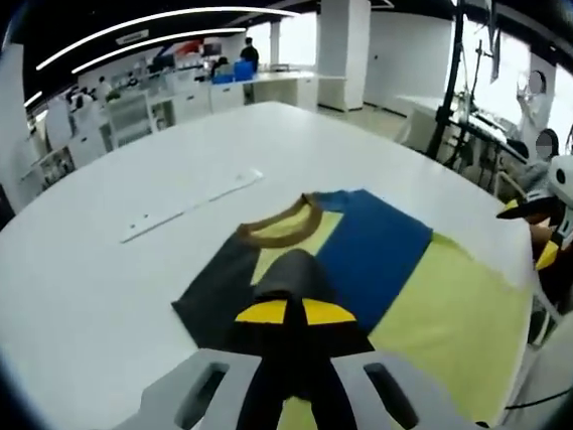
Which one is less deep in the scene, the thin white strip at pixel column 190, row 206 or the surface at column 206, row 121?
=> thin white strip at pixel column 190, row 206
Next, the distance between the thin white strip at pixel column 190, row 206 and the surface at column 359, row 134. (in millimeters) A rough figure will do.
=> 533
How far do you reckon the surface at column 393, row 133 is from the surface at column 171, row 209? (in millimeters) A rough figure will do.
=> 3456
Of the surface at column 393, row 133 and the surface at column 171, row 209, which has the smaller depth?
=> surface at column 171, row 209
hey which is further back, the surface at column 145, row 164 or the surface at column 352, row 79
=> surface at column 352, row 79
